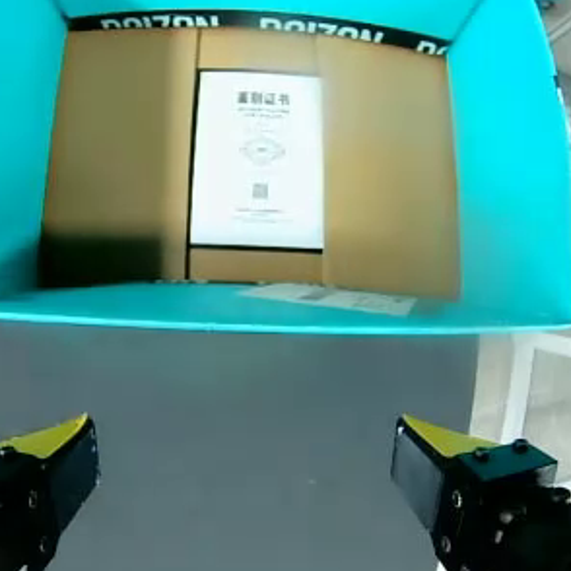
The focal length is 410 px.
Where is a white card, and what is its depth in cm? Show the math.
Pixel: (257, 162)
Endpoints: (193, 158), (321, 163)
Size in pixels = sqrt((321 - 193)^2 + (163 - 158)^2) = 128 px
Actual size: about 11.2 cm
Distance = focal length * actual size / size in pixels = 410 * 11.2 / 128 = 35.9 cm
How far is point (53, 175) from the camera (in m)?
0.340
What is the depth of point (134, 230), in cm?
34.4
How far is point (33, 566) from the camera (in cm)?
6.4
